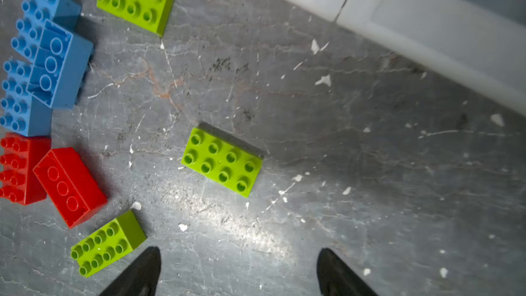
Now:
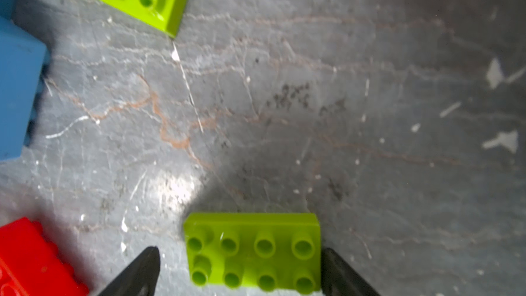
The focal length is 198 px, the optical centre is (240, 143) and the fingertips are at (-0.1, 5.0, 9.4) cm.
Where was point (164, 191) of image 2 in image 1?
[155, 124]
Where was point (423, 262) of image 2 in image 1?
[296, 153]
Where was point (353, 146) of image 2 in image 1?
[254, 89]
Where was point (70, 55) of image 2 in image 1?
[105, 49]
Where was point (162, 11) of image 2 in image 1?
[155, 22]
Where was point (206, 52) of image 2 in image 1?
[178, 43]
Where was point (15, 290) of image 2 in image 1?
[66, 185]
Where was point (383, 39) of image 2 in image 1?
[263, 32]
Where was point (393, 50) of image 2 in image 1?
[268, 38]
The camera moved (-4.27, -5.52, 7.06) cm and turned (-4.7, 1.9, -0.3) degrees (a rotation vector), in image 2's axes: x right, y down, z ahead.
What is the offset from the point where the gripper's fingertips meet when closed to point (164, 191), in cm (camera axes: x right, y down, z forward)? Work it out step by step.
Same point in image 1: (155, 124)
Lens distortion: small
With the camera's turn undone = (155, 124) rotated by (4.7, -1.9, 0.3) degrees = (146, 107)
Parallax in y = 107 - 191 = -84 px
Pixels from centre = 107 - 143 = -36 px
Depth = (focal length * move down - pixels from centre * move ahead) / parallax = (198 * (-5.52) - (-36) * 7.06) / (-84) = (-1092.96 - (-254.16)) / (-84) = -838.8 / (-84) = 10.0 cm
Right of the camera: about -3.8 cm
Down from the camera: about 2.2 cm
From the fingertips = (right, down, depth) - fingertips = (-3.8, 2.2, 10.0) - (-0.1, 5.0, 9.4) = (-3.7, -2.8, 0.6) cm
Is that point where the fingertips would close? no
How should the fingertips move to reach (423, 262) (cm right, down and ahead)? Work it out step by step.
Same point in image 1: (296, 153)
Lens distortion: small
With the camera's turn undone = (296, 153) rotated by (4.7, -1.9, 0.3) degrees = (289, 137)
Parallax in x = 289 - 423 = -134 px
Pixels from centre = 289 - 240 = 49 px
Depth = (focal length * move right - pixels from centre * move ahead) / parallax = (198 * (-4.27) - 49 * 7.06) / (-134) = (-845.46 - 345.94) / (-134) = -1191.4 / (-134) = 8.9 cm
Right of the camera: about 8.3 cm
Down from the camera: about 5.0 cm
From the fingertips = (right, down, depth) - fingertips = (8.3, 5.0, 8.9) - (-0.1, 5.0, 9.4) = (8.4, 0.0, -0.5) cm
Is that point where the fingertips would close? no
